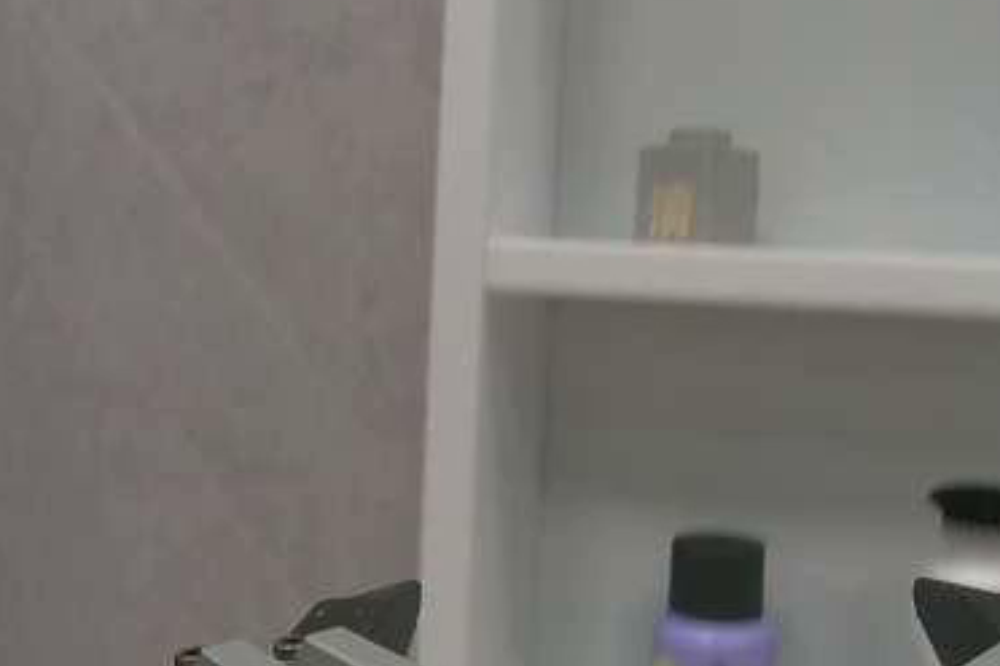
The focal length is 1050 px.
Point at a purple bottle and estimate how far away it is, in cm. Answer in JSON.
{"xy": [713, 632], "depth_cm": 36.4}
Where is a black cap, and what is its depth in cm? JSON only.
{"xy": [713, 570], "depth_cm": 36.6}
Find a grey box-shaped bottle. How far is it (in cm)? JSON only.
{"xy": [697, 181], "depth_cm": 36.8}
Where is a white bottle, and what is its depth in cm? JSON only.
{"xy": [982, 516], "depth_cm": 34.2}
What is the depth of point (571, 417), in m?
0.438
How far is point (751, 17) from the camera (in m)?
0.418
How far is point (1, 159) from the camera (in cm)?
47.4
